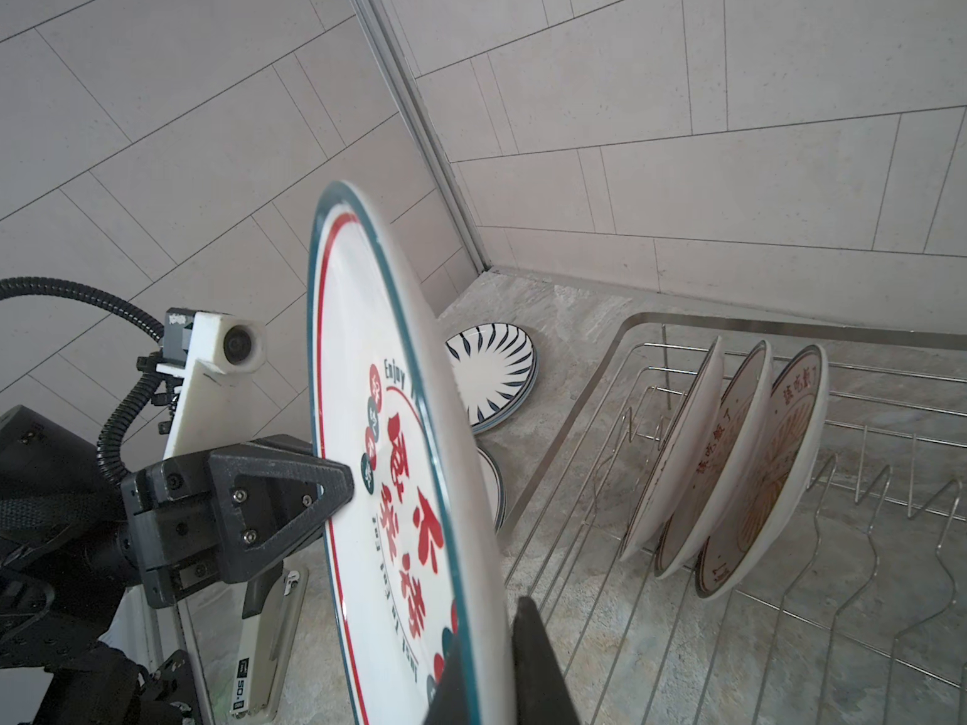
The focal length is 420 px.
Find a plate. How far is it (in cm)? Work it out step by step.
Pixel: (769, 493)
Edges: (722, 592), (824, 353)
Apparent size = sqrt((824 - 722)^2 + (592 - 353)^2) = 260 px
Real size ≈ 14.4 cm
Distance = focal length * real size / apparent size = 420 * 14.4 / 260 = 23.3 cm
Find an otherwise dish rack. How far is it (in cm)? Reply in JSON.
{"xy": [915, 611], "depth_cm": 29.4}
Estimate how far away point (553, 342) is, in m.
0.636
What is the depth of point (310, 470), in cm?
21.5
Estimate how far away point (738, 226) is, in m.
0.500
